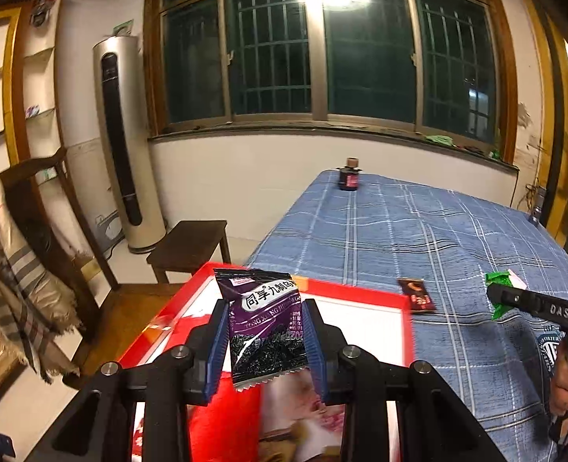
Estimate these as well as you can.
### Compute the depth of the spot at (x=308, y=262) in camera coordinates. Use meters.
~0.362 m

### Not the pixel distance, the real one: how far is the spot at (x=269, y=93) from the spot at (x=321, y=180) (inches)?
~45.6 in

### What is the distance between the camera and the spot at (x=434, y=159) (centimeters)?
~117.1 cm

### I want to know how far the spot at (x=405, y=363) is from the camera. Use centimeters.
~18.5 cm

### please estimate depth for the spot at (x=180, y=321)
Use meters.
~0.235 m

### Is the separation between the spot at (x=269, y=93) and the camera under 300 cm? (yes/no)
yes

